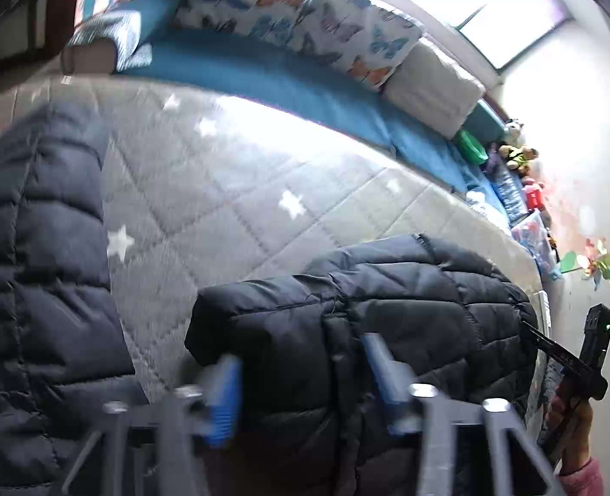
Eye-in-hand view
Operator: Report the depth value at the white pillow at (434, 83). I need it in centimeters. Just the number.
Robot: 109.9
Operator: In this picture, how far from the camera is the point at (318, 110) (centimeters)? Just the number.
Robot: 84.7
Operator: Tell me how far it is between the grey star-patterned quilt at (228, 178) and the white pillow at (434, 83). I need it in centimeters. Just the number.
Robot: 144.0
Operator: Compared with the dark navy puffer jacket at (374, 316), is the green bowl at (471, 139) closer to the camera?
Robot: No.
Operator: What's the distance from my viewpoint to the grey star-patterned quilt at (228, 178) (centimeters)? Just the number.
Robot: 21.1
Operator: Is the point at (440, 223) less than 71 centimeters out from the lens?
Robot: Yes.
